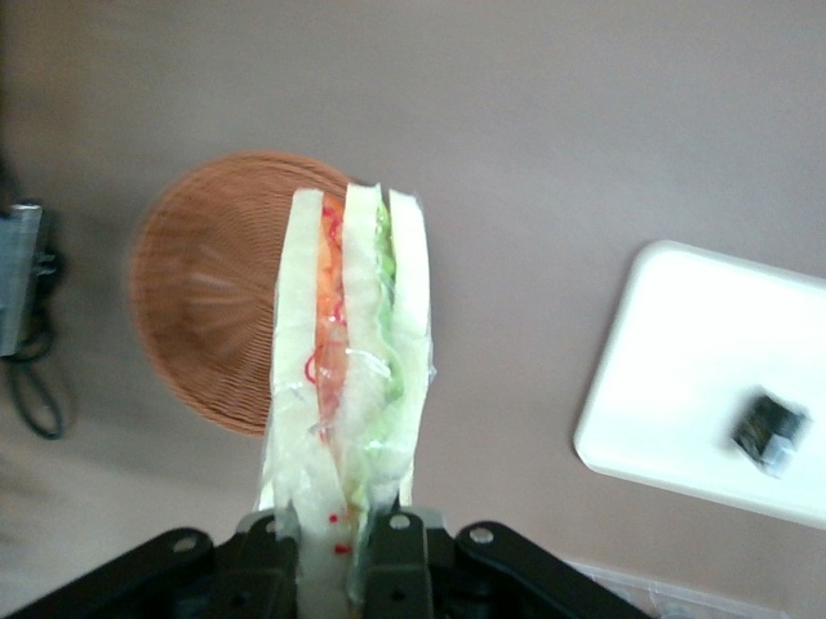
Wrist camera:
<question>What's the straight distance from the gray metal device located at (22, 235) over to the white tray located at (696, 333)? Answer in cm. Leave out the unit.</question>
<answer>69.5</answer>
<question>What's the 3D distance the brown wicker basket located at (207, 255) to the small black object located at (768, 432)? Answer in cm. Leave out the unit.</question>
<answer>63.6</answer>
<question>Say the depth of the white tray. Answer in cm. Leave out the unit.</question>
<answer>54.8</answer>
